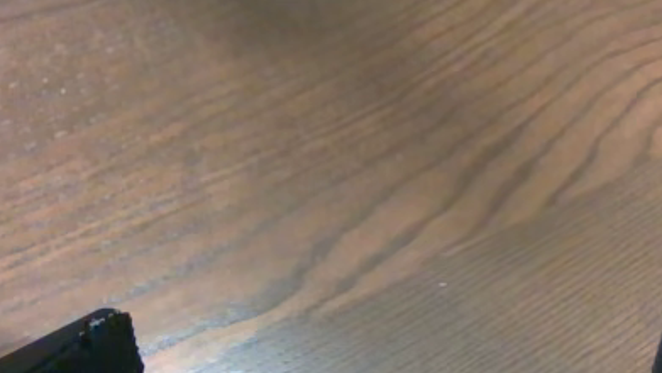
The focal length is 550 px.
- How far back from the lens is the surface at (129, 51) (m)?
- The depth is 0.286 m.
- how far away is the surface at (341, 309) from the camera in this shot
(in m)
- The depth is 0.296 m.
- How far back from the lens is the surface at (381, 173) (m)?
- Roughly 0.300 m.
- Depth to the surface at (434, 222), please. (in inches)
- It's about 11.9 in away.
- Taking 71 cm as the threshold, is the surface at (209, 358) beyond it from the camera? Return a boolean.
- False
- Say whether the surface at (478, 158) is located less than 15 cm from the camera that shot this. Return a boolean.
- False
